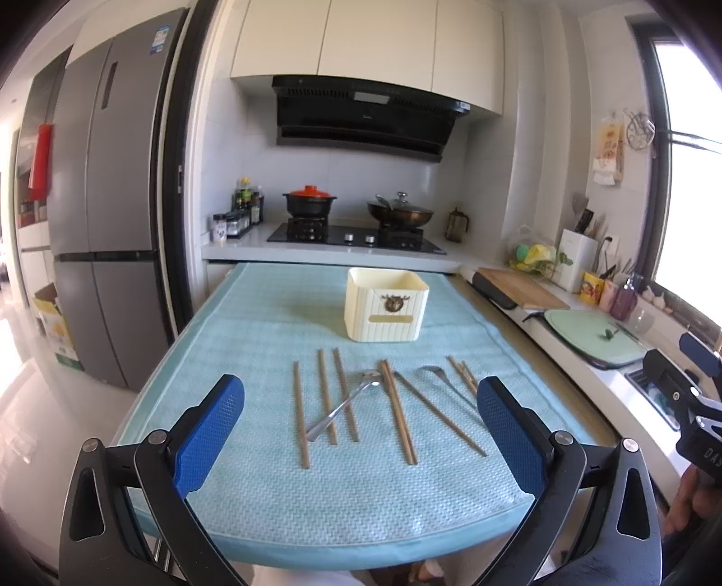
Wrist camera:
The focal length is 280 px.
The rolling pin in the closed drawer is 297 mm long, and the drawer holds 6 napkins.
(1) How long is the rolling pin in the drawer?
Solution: The rolling pin is 297 mm long.
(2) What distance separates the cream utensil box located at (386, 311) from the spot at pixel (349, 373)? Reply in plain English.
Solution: Just about 14.9 cm.
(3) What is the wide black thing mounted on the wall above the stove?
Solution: A range hood.
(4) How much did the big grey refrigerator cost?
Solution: The photo can't tell me what the refrigerator cost.
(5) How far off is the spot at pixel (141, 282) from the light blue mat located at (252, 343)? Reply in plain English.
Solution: It's about 76.6 cm.
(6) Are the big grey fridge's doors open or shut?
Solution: They are shut.
